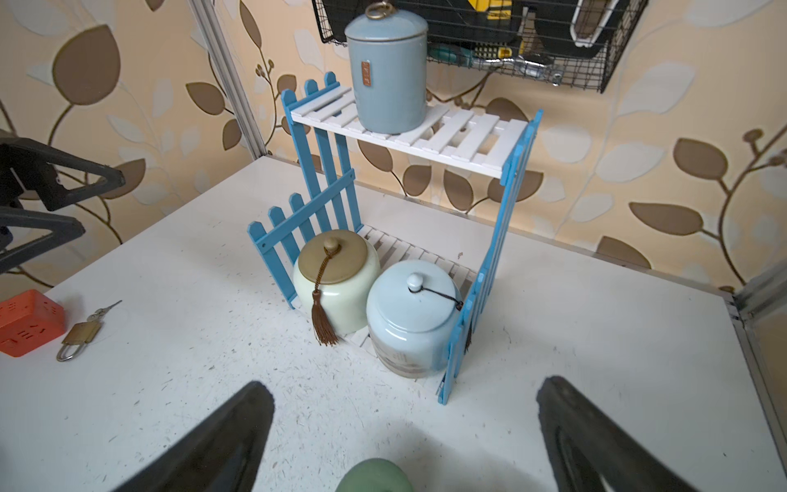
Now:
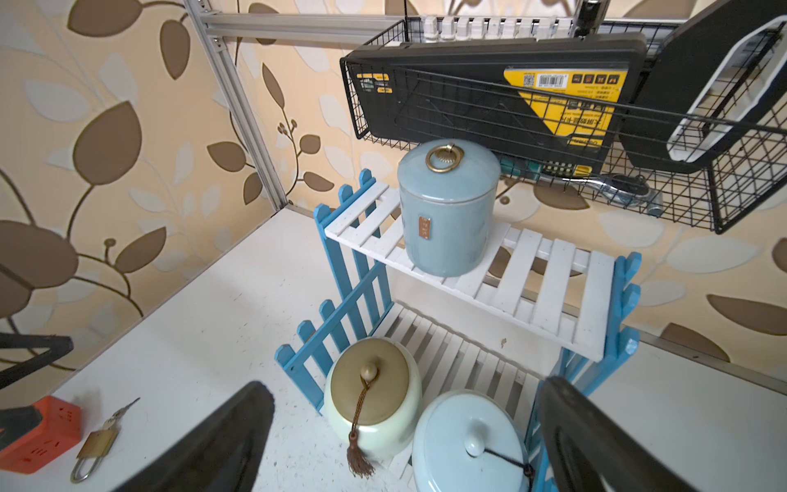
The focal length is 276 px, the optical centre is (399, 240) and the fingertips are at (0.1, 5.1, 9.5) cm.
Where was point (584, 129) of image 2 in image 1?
[496, 1]
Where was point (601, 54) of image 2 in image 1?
out of view
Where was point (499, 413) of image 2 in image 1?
[440, 270]
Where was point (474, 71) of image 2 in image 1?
out of view
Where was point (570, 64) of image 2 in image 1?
out of view
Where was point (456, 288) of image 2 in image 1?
[395, 140]
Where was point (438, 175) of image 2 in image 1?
[374, 21]
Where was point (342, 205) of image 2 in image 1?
[308, 97]
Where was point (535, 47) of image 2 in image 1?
out of view
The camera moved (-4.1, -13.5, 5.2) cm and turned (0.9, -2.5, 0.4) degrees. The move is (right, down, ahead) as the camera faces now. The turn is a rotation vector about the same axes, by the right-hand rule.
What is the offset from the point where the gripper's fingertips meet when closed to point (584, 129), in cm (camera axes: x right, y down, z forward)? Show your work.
Match in image 1: (496, 1)
Lens distortion: small, but non-square pixels can throw off triangulation
Estimated depth ~ 22.1 cm
Right of the camera ~ 14.7 cm
Down from the camera ~ -8.3 cm
From the fingertips = (right, down, depth) - fingertips = (14.7, -8.3, 22.1) - (0.1, 5.1, 9.5) = (14.6, -13.4, 12.6) cm
Between the fingers? no
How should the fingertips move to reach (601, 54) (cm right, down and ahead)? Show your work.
Match in image 1: out of view, so can't triangulate
Estimated depth ~ 18.3 cm
Right of the camera ~ 13.3 cm
Down from the camera ~ -11.5 cm
From the fingertips = (right, down, depth) - fingertips = (13.3, -11.5, 18.3) - (0.1, 5.1, 9.5) = (13.2, -16.6, 8.8) cm
Between the fingers? no
